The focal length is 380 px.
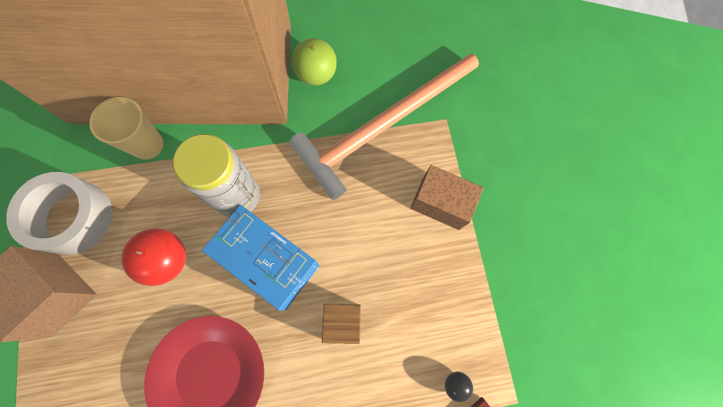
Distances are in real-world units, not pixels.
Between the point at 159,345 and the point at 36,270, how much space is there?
0.167 metres

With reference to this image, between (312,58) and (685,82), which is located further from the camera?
(685,82)

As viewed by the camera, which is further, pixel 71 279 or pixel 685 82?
pixel 685 82

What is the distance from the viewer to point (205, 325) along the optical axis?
20.00 inches

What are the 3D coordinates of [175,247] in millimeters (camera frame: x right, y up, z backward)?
(-240, -57, -496)

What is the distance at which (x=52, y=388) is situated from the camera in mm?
495

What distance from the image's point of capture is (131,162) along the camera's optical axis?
577 mm

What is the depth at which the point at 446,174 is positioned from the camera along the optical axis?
53.1cm

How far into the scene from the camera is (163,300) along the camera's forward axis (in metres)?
0.528

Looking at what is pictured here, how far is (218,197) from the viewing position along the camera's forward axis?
1.498 ft

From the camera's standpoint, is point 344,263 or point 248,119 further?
point 248,119

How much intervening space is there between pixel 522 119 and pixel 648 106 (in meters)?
0.217

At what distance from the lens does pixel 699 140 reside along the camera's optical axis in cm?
62.3

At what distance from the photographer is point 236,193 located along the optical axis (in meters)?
0.475

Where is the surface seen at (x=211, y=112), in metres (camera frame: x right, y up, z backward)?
(-0.221, 0.133, -0.563)

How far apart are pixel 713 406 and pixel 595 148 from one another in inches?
15.30

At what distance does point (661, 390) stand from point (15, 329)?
2.672ft
